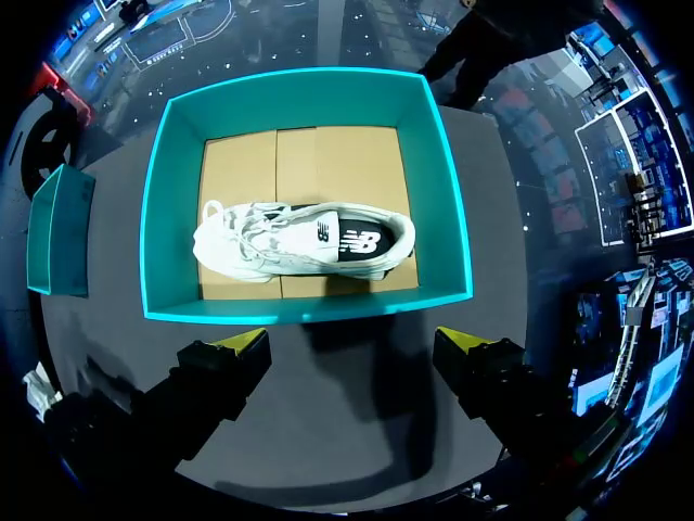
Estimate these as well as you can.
Report the point-to-point distance between the surface at (358, 420) and the surface at (511, 303).
Approximately 37.3 centimetres.
Estimate how far from the lens the surface at (390, 240) is.
Approximately 30.1 centimetres.
What is the range offset of the surface at (508, 112) behind the surface at (329, 437)?
Approximately 98.7 centimetres.
Give the depth of the white sneaker seen at (305, 240) relative to the camera.
Approximately 24.0 centimetres.
Quick check: how far is the surface at (496, 304) from the white sneaker seen at (305, 240)?
Approximately 37.5 centimetres.
Of the surface at (253, 76) and the surface at (496, 304), which sits deeper in the scene?
The surface at (496, 304).
